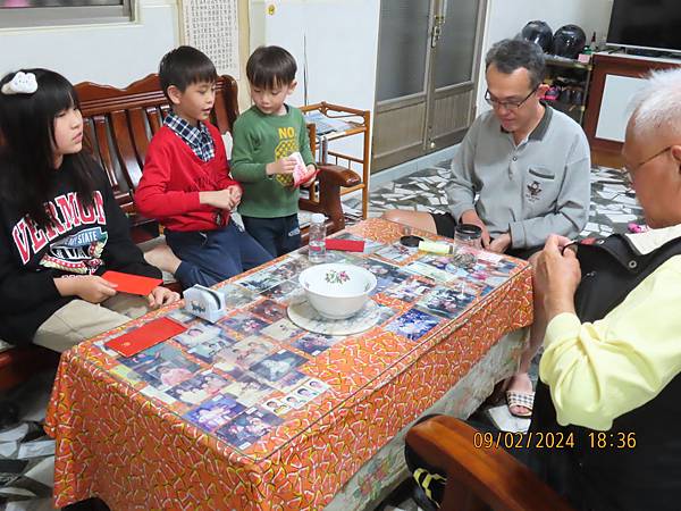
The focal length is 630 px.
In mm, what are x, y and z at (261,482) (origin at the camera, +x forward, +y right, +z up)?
(1051, -133, -381)

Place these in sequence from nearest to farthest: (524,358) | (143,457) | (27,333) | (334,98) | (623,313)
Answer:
(623,313) < (143,457) < (27,333) < (524,358) < (334,98)

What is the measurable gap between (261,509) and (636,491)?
2.02 ft

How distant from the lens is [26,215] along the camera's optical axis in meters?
1.76

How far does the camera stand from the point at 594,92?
5.03 m

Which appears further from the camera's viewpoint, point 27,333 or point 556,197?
point 556,197

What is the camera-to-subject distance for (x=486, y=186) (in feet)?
7.98

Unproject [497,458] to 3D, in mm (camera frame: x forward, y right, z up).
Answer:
(1053, 265, -341)

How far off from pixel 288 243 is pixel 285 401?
138 cm

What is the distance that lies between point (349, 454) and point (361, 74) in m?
3.16

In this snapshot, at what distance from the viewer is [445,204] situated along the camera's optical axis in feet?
13.7

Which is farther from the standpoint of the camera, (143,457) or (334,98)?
(334,98)

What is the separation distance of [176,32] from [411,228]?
149 centimetres

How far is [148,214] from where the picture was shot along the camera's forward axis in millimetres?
2098

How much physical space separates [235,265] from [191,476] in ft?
3.86

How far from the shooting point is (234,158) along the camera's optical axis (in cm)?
236

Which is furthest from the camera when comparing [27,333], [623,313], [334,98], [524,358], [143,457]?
[334,98]

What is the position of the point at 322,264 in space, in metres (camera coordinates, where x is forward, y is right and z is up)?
(1.83, -0.05, -0.02)

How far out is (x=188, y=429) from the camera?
1.13 metres

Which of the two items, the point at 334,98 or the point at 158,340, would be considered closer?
the point at 158,340

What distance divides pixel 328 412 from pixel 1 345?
1121mm

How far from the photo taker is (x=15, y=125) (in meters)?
1.73

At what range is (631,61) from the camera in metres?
4.77
